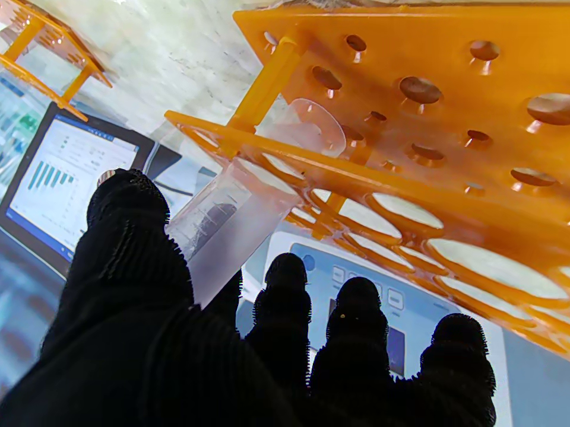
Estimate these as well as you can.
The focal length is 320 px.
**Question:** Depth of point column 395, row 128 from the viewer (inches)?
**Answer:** 5.2

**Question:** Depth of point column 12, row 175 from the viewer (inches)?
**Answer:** 31.6

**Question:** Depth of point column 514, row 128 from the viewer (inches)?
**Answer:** 4.0

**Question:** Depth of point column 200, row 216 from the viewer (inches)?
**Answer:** 4.0

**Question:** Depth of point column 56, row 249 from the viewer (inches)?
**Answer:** 28.7

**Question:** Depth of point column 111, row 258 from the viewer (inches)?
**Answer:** 2.7

